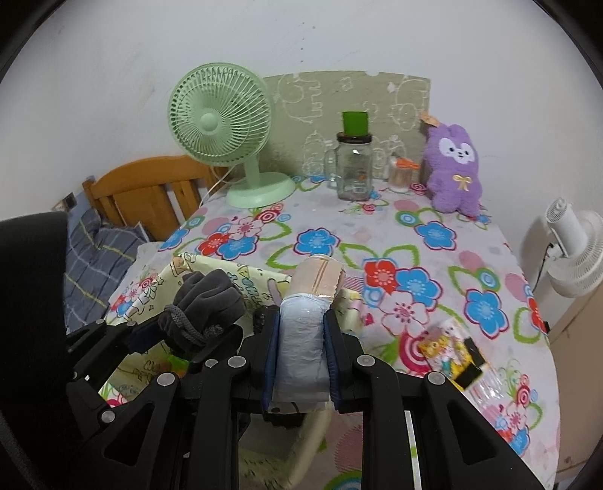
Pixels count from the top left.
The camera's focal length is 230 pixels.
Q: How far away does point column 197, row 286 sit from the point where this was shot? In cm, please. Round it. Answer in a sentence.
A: Point column 197, row 286 has a depth from the camera of 14 cm.
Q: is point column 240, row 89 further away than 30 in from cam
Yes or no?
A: no
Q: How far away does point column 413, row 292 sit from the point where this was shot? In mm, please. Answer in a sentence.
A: The camera sees point column 413, row 292 at a depth of 283 mm.
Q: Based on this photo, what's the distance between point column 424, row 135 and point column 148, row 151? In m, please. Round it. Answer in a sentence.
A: Between point column 424, row 135 and point column 148, row 151, the distance is 0.88 m.
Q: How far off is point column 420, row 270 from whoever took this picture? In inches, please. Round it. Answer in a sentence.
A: The distance from the camera to point column 420, row 270 is 12 in.
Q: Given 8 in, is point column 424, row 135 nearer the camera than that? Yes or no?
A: no
